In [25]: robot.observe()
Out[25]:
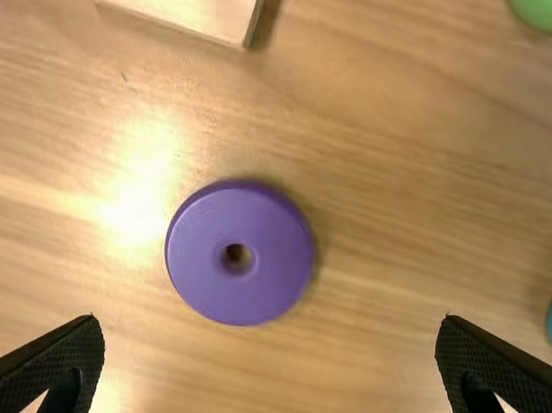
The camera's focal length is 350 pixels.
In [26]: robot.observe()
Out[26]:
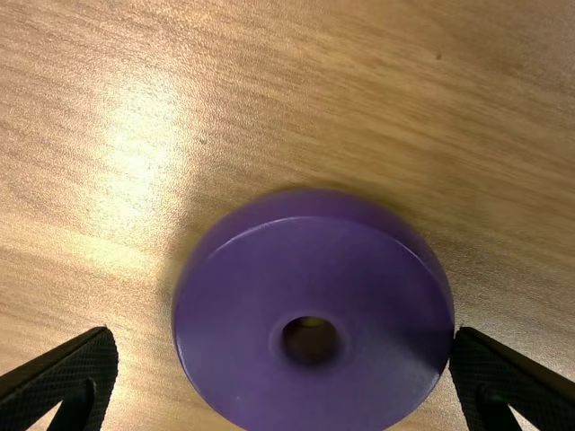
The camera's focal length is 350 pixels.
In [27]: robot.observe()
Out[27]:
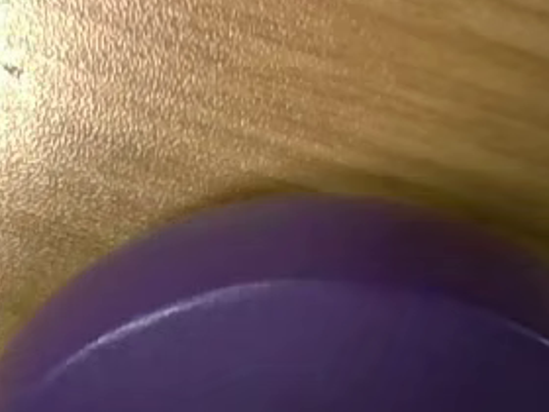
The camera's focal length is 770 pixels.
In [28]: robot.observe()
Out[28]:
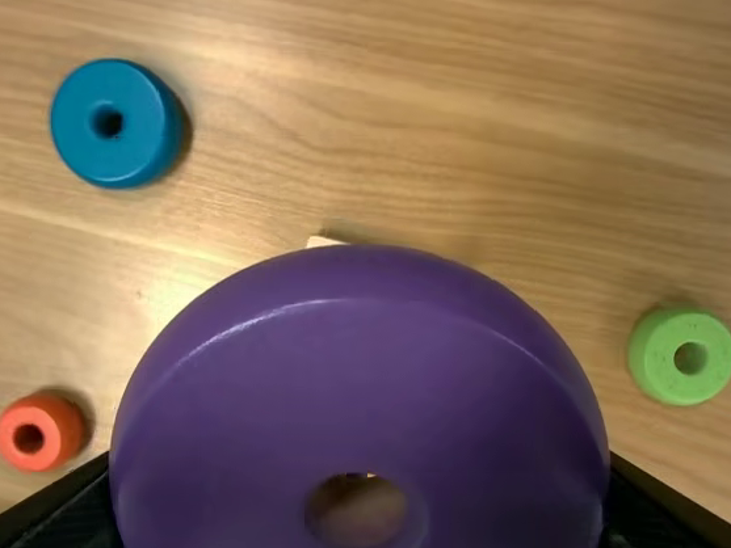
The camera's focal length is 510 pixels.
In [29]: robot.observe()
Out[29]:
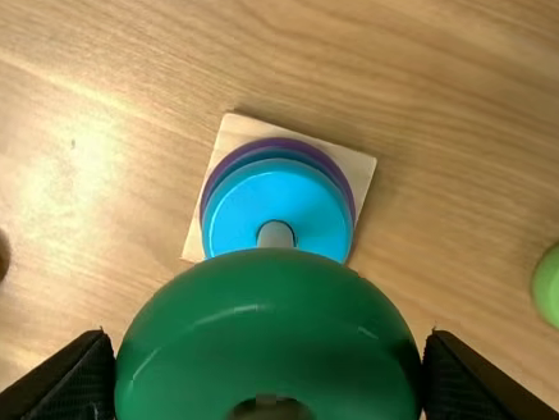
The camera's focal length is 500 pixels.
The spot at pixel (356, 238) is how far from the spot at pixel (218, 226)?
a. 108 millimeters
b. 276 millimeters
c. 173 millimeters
a
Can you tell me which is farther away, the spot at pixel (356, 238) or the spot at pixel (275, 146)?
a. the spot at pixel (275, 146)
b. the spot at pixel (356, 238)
b
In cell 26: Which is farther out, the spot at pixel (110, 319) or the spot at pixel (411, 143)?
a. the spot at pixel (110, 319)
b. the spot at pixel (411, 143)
a
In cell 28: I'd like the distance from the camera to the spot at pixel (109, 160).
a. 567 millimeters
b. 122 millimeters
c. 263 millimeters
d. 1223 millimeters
c
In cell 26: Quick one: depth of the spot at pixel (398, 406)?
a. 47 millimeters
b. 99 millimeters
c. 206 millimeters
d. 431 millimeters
b
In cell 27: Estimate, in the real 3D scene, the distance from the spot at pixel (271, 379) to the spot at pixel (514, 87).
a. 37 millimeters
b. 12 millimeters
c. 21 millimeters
a
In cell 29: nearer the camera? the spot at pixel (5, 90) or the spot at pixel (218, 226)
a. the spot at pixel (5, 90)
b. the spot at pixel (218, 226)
b
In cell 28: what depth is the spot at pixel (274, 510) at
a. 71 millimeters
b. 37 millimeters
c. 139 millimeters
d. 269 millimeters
a
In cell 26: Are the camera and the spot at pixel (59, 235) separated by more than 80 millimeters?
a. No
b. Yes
b
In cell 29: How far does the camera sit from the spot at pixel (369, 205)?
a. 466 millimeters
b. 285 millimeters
b
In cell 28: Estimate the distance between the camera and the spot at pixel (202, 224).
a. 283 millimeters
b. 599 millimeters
a
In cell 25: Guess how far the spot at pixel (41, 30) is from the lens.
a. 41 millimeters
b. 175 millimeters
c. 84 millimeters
b
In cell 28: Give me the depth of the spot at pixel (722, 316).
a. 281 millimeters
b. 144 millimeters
a
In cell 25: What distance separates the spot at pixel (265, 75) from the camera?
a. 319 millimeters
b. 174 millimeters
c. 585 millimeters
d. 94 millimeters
b
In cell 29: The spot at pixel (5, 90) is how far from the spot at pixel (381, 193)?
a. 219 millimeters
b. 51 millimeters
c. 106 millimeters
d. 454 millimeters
a
